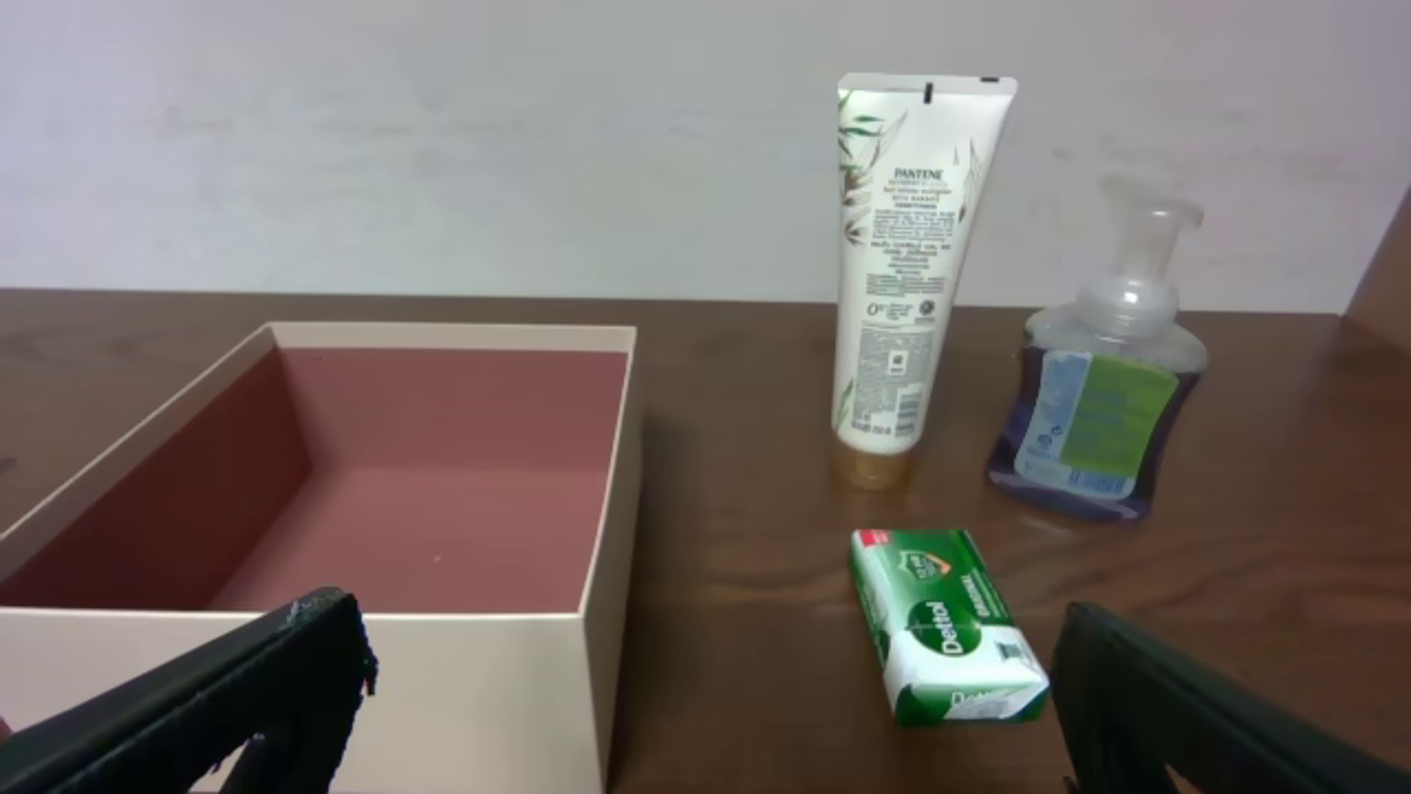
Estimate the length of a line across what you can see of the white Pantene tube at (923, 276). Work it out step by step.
Actual size ≈ 17.9 cm
Edges: (920, 434), (927, 79)
Apparent size = √((927 - 920)² + (434 - 79)²) = 355 px
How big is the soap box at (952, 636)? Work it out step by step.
Actual size ≈ 8.3 cm
Edges: (922, 532), (977, 721)
Apparent size = √((977 - 922)² + (721 - 532)²) = 197 px
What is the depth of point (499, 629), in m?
0.20
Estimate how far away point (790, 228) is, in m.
0.60
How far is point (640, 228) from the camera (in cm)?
59.6
